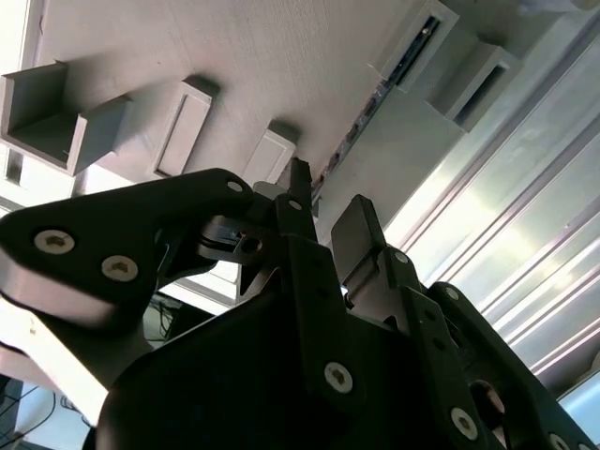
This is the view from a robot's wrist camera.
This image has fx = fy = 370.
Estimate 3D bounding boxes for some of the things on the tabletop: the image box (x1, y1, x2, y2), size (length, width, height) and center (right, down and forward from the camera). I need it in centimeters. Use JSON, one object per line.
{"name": "gray rectangular block", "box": [429, 41, 520, 131], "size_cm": [3.4, 1.7, 2.8], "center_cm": [7.9, -6.6, 17.2]}

